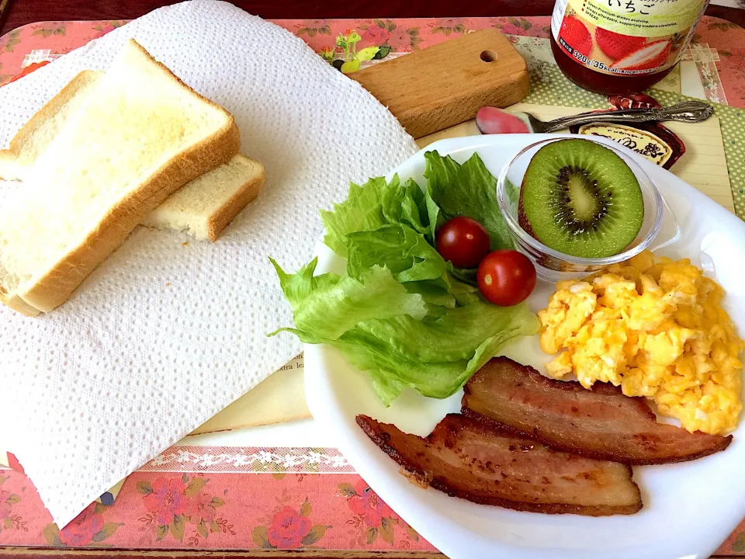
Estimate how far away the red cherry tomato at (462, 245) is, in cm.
30.4
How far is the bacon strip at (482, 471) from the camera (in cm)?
26.6
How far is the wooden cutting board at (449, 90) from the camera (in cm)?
38.7
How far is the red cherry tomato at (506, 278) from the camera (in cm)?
29.3
